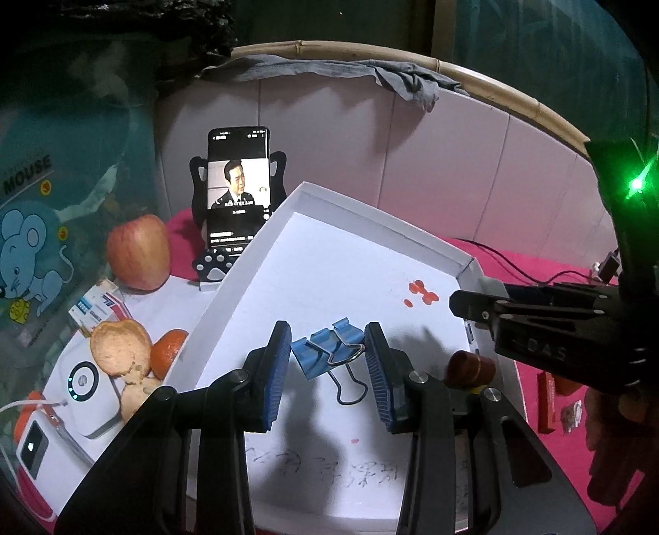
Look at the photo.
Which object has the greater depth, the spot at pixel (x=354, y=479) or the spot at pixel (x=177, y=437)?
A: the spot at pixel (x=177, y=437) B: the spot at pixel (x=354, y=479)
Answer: B
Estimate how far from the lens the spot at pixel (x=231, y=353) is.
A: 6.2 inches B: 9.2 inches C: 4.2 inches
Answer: A
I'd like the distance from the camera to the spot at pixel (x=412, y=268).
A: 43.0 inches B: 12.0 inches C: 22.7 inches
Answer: B
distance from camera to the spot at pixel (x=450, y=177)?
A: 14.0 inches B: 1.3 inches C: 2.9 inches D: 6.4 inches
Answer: A
